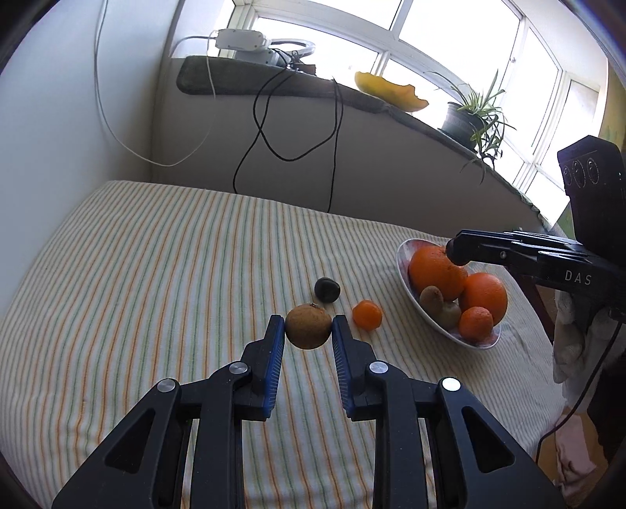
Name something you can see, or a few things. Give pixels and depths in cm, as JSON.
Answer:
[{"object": "bowl", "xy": [402, 254], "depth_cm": 27.4}, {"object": "yellow dish", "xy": [387, 92], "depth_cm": 40.8}, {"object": "small mandarin", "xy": [366, 314], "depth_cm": 20.4}, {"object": "potted plant", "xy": [465, 121], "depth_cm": 45.6}, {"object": "striped cloth", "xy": [156, 274], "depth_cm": 18.3}, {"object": "brown kiwi", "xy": [308, 327], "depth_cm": 11.5}]

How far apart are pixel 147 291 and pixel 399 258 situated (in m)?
0.258

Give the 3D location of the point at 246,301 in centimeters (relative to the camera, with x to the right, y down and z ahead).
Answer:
(-5.3, 3.6, 19.8)

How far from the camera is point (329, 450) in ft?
0.400

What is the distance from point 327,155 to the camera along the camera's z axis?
18.87 inches

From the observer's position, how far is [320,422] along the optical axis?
0.137m

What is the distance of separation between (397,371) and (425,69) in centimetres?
146.8

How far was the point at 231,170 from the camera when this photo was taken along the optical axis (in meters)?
0.465

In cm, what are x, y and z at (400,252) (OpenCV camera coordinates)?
(10.9, -0.8, 27.0)

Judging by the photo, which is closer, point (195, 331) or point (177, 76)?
point (195, 331)

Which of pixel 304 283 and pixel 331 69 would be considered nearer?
pixel 304 283

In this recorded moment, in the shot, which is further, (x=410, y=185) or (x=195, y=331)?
(x=410, y=185)

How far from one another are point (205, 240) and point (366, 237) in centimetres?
21.5

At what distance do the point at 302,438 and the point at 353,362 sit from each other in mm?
91

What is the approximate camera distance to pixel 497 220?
67.1 cm

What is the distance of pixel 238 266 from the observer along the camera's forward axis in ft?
0.737

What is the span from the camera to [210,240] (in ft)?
0.772

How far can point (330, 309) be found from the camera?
0.726ft
